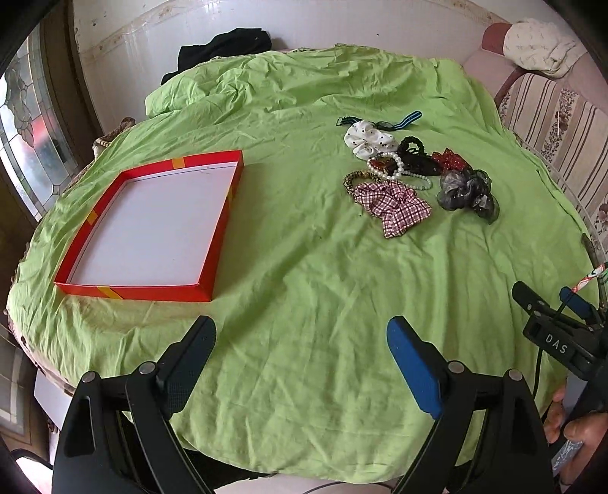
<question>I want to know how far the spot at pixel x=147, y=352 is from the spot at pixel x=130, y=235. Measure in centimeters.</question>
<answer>Straight line: 18.8 cm.</answer>
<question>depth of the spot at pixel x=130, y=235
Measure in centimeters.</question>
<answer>About 26.8 cm.</answer>
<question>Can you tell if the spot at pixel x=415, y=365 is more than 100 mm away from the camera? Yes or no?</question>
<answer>no</answer>
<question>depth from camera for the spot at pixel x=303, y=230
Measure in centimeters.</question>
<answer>About 26.6 cm.</answer>
